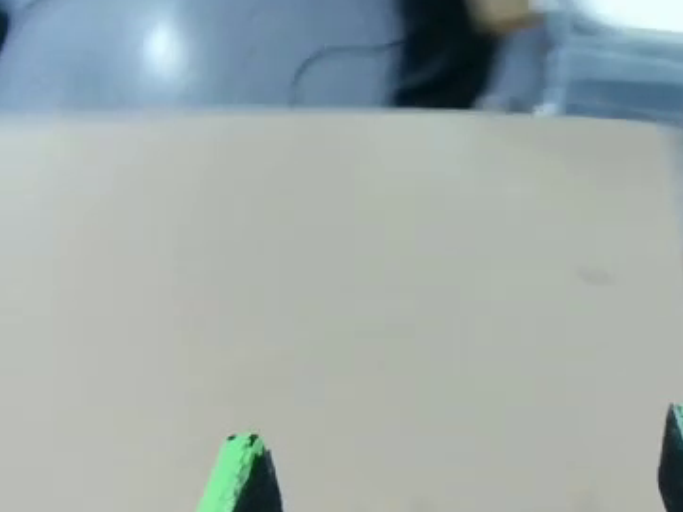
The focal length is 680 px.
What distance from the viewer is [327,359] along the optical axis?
0.456m

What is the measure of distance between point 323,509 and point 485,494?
4.03 inches

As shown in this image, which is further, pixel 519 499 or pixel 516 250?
pixel 516 250

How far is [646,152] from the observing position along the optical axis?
0.496 meters

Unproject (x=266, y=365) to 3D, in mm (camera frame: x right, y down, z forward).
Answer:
(-52, 74, 460)

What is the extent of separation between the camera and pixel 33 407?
1.535ft

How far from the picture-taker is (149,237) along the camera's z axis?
52.0 cm

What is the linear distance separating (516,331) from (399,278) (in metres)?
0.089

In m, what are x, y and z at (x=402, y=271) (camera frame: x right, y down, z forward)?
(0.043, 0.011, 0.478)

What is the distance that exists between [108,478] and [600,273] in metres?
0.373

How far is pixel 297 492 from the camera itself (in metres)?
0.418

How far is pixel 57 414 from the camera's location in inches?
18.23

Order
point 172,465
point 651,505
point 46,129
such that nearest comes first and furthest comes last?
point 651,505
point 172,465
point 46,129

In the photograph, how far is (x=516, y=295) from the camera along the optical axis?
0.458m

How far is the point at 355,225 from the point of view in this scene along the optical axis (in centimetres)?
50.0

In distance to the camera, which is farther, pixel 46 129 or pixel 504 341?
pixel 46 129

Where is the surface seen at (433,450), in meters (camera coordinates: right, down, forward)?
(0.056, 0.123, 0.419)

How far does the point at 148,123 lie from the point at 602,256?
1.275 feet

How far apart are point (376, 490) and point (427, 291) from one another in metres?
0.140

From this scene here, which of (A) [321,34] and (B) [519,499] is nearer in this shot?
(B) [519,499]

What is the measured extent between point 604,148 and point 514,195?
0.286ft

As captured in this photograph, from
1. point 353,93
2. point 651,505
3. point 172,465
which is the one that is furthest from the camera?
point 353,93

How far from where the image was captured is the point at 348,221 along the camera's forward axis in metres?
0.502
